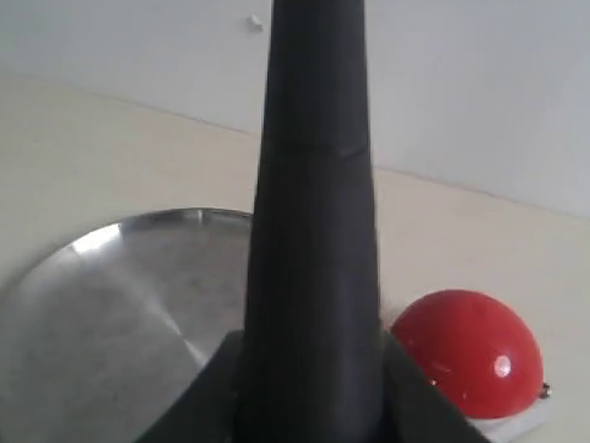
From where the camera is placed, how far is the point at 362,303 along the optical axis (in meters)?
0.09

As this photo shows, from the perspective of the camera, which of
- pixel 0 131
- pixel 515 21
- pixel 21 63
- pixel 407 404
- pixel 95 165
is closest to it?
pixel 407 404

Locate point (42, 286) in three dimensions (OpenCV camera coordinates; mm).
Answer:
(-192, 49, 468)

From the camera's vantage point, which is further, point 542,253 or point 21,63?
point 21,63

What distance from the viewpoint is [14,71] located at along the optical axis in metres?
0.76

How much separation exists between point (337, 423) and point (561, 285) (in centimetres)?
45.3

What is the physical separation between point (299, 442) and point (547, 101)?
48.5 centimetres

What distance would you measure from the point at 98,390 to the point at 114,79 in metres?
0.41

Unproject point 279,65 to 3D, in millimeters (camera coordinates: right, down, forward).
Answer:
(-3, -27, 105)

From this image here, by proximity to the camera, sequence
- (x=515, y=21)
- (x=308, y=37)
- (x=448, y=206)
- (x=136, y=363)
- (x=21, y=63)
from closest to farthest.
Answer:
(x=308, y=37) → (x=136, y=363) → (x=515, y=21) → (x=448, y=206) → (x=21, y=63)

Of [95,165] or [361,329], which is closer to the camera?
[361,329]

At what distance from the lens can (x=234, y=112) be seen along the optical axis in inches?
25.49

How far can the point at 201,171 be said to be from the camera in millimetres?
605

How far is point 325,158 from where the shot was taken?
9.2 centimetres

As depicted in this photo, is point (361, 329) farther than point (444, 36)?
No

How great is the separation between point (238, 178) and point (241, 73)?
0.11m

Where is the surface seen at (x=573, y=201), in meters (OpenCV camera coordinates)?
(0.251, -0.018, 0.544)

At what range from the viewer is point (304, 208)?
0.293ft

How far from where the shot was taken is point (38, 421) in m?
0.39

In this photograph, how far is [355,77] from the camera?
0.10m

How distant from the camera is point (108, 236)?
50.9 cm

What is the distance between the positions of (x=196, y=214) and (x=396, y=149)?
0.21 m

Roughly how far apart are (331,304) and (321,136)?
27mm
